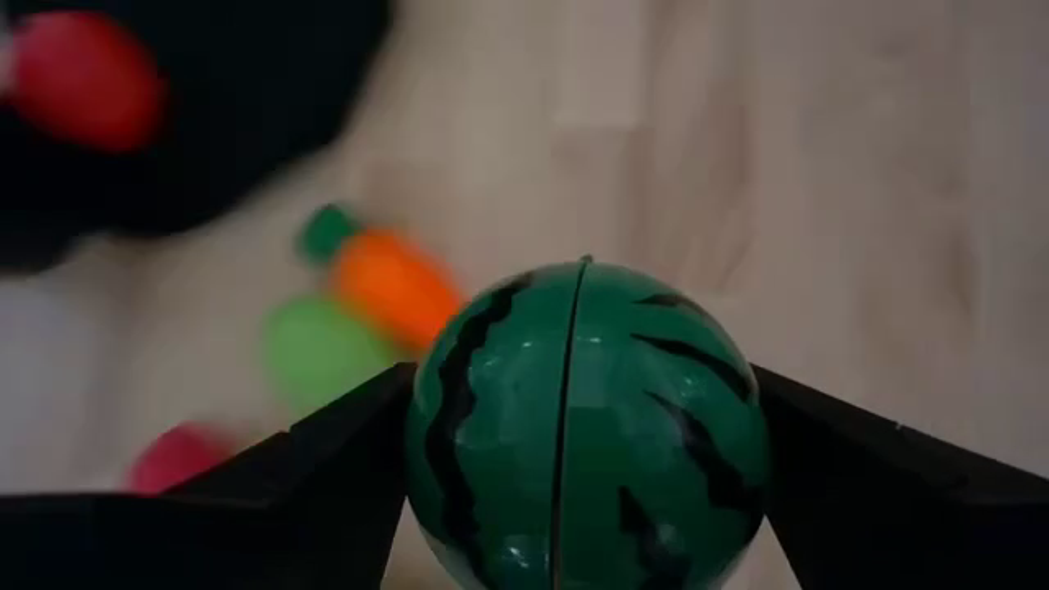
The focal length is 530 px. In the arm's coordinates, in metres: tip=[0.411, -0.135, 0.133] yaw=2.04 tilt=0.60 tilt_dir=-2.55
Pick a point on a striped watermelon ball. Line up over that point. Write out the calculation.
Striped watermelon ball: pixel (585, 430)
Where the gripper would land: (577, 393)
Offset right in the image ≈ 0.001 m
Offset up in the image ≈ -0.007 m
Image right, in the arm's axes = (cos(yaw), sin(yaw)) = (cos(2.04), sin(2.04)) = (-0.452, 0.892)
Image up, in the arm's axes = (-sin(yaw), cos(yaw)) = (-0.892, -0.452)
Move = offset right * image right + offset up * image up = 0.001 * (-0.452, 0.892) + (-0.007) * (-0.892, -0.452) = (0.006, 0.004) m
Target = tip + move = (0.411, -0.135) + (0.006, 0.004) = (0.417, -0.131) m
Length of the move = sqrt(0.006^2 + 0.004^2) = 0.007 m
Lined up to begin with (within 0.02 m)? 0.007 < 0.02, so yes
